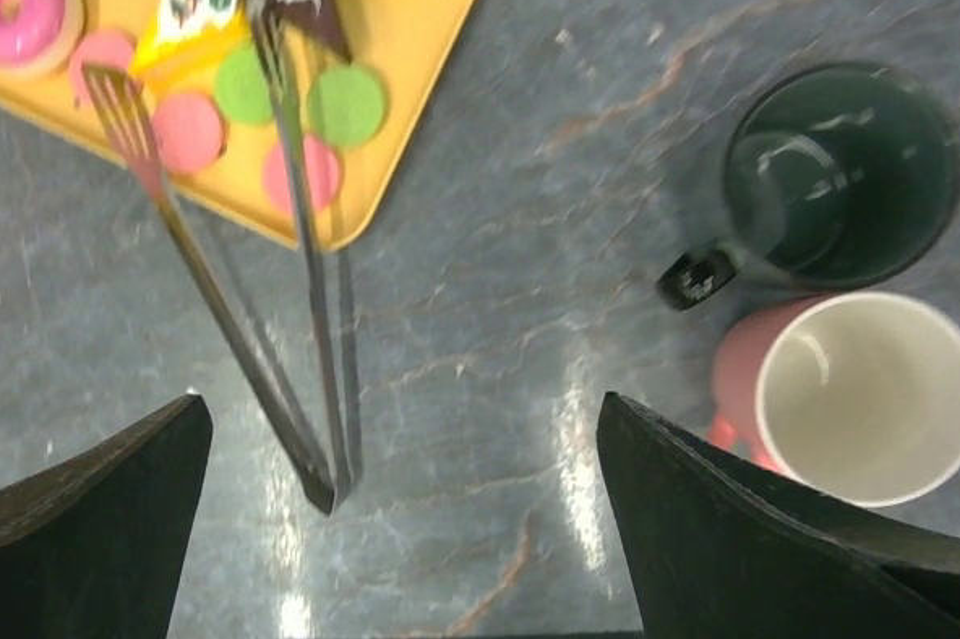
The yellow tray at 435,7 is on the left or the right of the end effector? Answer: Right.
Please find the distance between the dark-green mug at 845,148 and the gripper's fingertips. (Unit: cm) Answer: 29.3 cm.
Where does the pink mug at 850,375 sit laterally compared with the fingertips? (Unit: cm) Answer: Right 21.2 cm.
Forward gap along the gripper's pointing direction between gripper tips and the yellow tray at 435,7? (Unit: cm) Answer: 29.3 cm.
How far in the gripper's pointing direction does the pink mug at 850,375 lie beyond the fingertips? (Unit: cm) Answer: 10.9 cm.
